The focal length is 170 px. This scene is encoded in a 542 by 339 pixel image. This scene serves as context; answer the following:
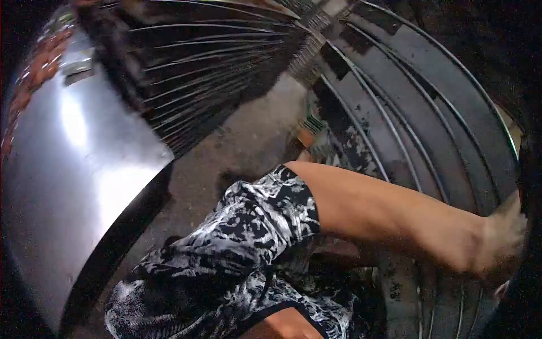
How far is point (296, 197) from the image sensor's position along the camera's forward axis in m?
0.15

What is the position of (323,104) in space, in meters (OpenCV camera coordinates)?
(0.111, -0.137, 0.313)

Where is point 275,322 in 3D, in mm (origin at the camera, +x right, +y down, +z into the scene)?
(9, 166, 141)

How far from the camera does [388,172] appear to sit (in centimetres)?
18.3

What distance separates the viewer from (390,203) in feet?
0.34

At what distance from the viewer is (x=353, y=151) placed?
9.65 inches

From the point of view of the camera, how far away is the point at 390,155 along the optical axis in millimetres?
183

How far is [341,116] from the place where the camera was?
0.881 ft

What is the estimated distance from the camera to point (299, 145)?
7.454 feet

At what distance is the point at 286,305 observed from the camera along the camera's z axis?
171 millimetres

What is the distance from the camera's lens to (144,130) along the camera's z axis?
0.52 meters
